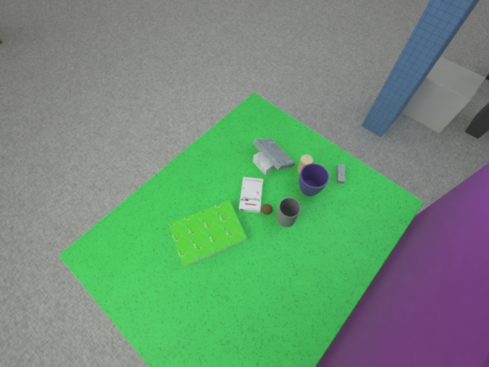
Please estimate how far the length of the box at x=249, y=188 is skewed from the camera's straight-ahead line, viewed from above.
approximately 7°
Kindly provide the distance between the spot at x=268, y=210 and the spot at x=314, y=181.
approximately 22.3 cm
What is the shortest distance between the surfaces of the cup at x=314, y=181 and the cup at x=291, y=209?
approximately 6.8 cm
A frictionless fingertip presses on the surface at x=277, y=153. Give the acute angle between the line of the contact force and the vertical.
approximately 37°
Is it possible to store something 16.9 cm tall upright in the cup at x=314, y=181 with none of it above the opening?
no
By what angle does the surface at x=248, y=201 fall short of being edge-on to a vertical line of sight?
approximately 90°
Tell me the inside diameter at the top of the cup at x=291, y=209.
approximately 6.6 cm
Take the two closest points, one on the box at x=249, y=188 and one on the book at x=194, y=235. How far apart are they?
approximately 1.9 cm
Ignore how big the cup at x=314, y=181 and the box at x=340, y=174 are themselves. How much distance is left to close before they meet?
approximately 6.4 cm
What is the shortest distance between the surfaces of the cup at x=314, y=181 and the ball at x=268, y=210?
approximately 12.3 cm
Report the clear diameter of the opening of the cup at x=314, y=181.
approximately 9.0 cm
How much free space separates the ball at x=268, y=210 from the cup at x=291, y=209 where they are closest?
approximately 1.8 cm
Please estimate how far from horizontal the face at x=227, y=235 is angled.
approximately 0°
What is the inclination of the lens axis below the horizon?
approximately 62°
